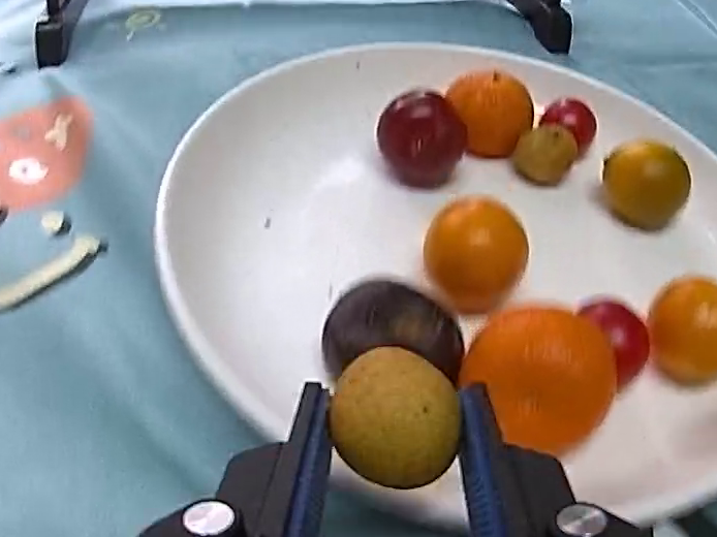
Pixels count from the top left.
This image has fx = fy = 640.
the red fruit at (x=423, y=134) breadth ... 3.7 cm.
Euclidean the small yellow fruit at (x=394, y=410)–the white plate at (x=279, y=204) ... 16.4 cm.
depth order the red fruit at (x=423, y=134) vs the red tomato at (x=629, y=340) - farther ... The red fruit.
